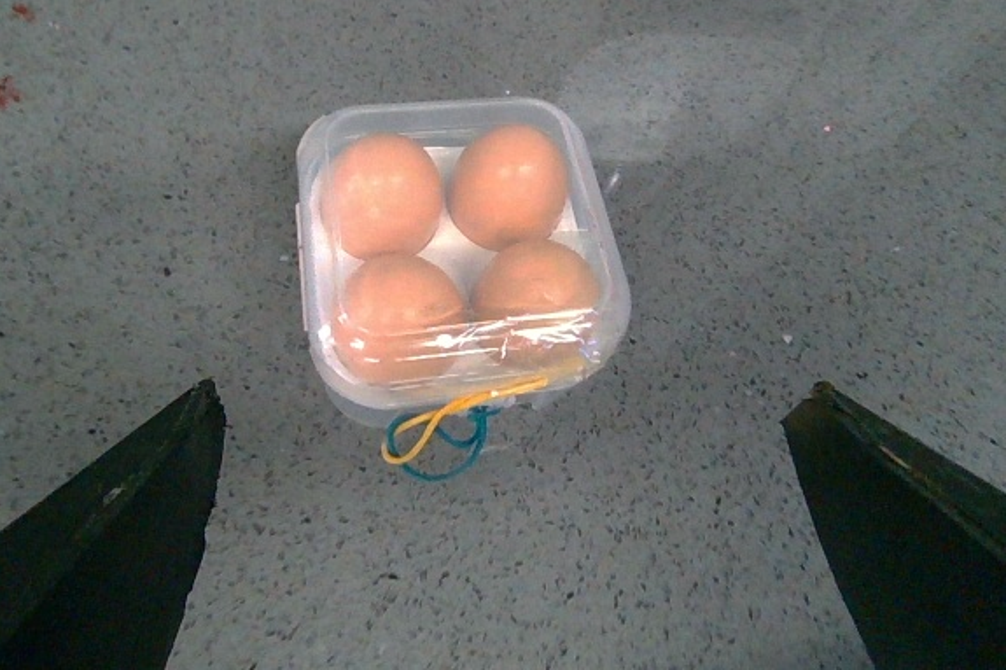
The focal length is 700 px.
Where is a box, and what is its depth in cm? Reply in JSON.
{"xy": [471, 354], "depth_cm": 20.5}
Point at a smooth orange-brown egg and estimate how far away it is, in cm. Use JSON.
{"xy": [401, 310], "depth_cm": 20.5}
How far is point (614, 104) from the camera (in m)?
0.337
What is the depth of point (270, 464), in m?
0.232
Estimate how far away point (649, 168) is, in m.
0.321
